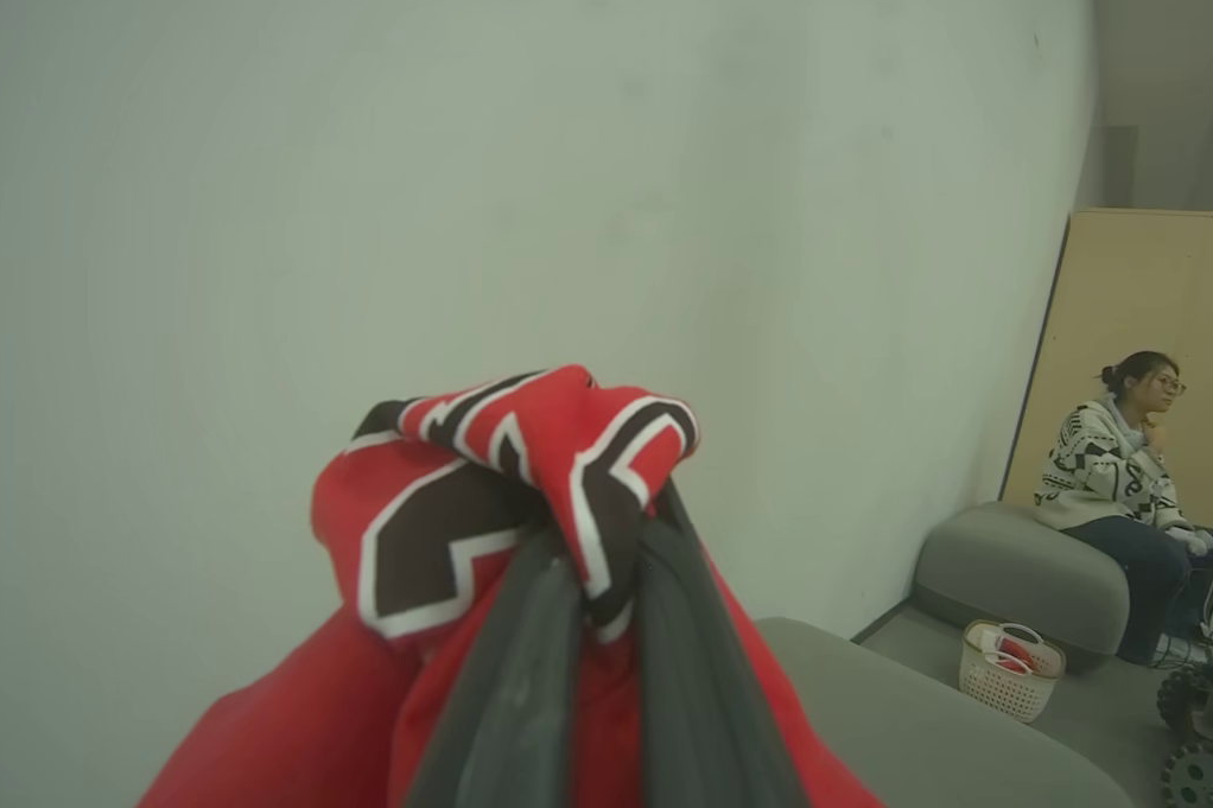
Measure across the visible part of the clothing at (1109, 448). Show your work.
Actual size ≈ 37.9 cm
Edge pixels: (1109, 402), (1110, 516)
Apparent size = √((1110 - 1109)² + (516 - 402)²) = 114 px
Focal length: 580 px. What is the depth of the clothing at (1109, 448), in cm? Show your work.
Depth = focal length · actual size / apparent size = 580 · 37.9 / 114 = 192.8 cm
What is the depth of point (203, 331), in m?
0.34
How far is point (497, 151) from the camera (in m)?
0.45
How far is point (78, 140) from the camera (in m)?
0.28
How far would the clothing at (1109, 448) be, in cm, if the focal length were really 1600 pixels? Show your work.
Depth = focal length · actual size / apparent size = 1600 · 37.9 / 114 = 531.9 cm
